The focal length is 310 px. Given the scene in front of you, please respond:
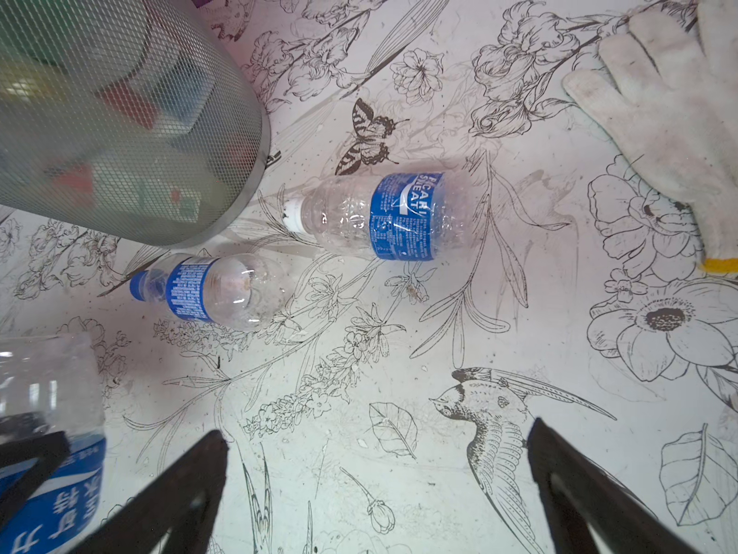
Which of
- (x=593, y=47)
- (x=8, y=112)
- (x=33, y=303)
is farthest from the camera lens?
(x=33, y=303)

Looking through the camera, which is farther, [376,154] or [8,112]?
[376,154]

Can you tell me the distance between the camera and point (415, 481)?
9.39 inches

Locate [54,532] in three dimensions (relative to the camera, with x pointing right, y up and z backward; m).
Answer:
(-0.190, -0.145, -0.197)

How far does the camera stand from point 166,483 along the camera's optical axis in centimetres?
7.5

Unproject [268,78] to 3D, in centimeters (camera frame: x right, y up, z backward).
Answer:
(-12.1, 22.4, -37.8)

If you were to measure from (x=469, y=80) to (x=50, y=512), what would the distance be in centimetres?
43.6

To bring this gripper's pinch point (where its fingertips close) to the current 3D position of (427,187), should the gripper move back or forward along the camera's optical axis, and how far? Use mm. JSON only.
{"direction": "forward", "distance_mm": 121}

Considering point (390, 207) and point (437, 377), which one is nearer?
point (390, 207)

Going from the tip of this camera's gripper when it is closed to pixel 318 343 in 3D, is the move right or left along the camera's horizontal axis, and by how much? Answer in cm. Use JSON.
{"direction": "left", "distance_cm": 4.9}

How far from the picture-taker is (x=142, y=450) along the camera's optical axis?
0.318m

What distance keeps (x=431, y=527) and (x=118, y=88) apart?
35.7 cm

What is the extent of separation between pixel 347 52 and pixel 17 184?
30.9 cm

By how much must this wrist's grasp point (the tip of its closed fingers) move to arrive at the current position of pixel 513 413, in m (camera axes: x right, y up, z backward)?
(0.103, -0.044, -0.132)

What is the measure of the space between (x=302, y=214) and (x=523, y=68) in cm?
24.0

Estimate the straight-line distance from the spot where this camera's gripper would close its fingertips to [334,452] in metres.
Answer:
0.189

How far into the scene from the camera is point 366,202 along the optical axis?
249 millimetres

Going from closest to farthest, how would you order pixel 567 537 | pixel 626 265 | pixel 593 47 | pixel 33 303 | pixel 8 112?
pixel 567 537
pixel 8 112
pixel 626 265
pixel 593 47
pixel 33 303

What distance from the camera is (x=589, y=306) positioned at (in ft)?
0.745

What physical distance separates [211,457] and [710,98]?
0.379 meters

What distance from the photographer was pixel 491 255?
0.839 ft

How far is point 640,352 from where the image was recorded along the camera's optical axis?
21.2 cm

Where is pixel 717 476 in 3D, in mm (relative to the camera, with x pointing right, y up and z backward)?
(216, -114, -188)

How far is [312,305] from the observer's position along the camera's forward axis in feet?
0.973

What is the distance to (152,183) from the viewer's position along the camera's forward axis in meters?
0.267

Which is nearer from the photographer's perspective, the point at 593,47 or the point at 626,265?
the point at 626,265

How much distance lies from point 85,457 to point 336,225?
0.227 meters
